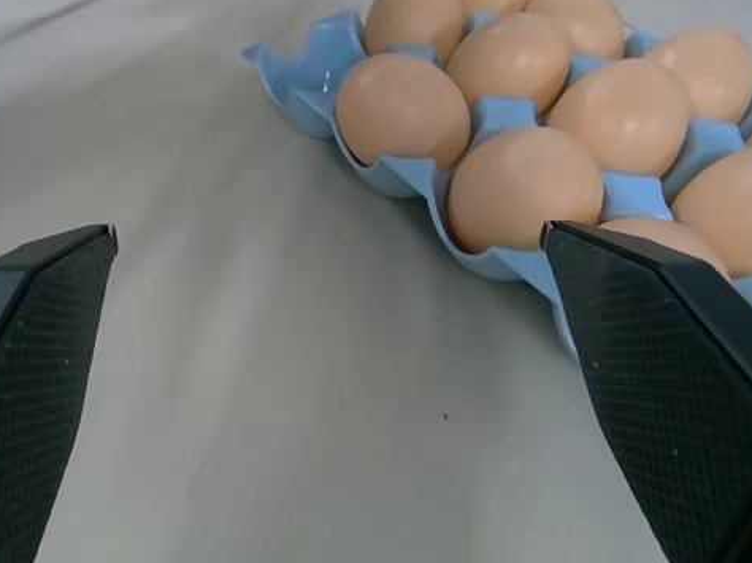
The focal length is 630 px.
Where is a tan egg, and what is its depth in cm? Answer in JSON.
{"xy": [529, 178], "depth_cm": 17.9}
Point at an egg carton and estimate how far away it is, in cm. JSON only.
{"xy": [632, 195], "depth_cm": 18.4}
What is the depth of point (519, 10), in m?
0.270
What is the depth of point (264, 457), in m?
0.160
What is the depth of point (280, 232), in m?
0.218
